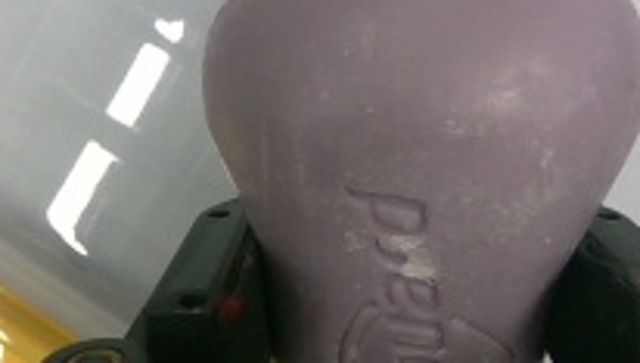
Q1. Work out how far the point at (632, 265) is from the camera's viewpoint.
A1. 0.076 m

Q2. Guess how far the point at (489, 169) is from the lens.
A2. 0.066 m

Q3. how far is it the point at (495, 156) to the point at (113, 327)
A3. 0.134 m

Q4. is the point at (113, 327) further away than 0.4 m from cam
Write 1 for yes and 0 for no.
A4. 0

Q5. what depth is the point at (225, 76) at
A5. 0.073 m

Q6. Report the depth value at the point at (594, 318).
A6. 0.078 m

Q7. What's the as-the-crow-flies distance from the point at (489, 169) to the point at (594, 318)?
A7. 0.027 m

